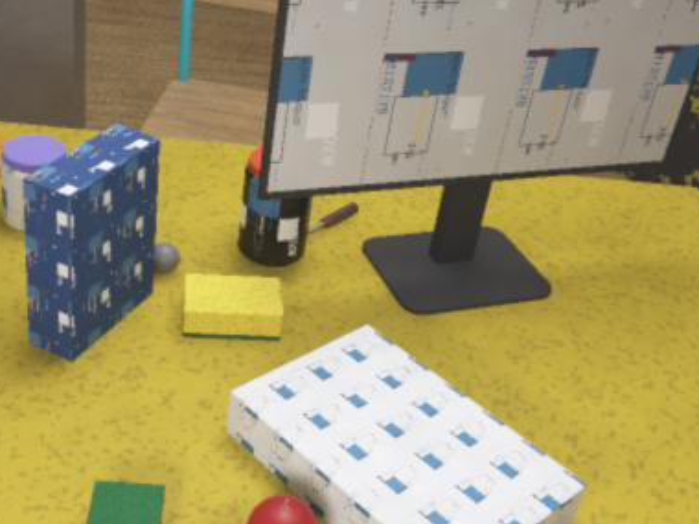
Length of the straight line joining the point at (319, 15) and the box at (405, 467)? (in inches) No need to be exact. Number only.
19
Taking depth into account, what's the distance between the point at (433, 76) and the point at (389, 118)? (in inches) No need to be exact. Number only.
3
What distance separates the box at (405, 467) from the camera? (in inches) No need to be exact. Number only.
38
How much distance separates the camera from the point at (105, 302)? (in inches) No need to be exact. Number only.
44
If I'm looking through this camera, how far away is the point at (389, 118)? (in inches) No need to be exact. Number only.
46
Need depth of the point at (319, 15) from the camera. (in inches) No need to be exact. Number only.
42
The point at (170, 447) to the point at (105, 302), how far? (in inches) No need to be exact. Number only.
8
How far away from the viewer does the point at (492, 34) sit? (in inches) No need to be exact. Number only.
46
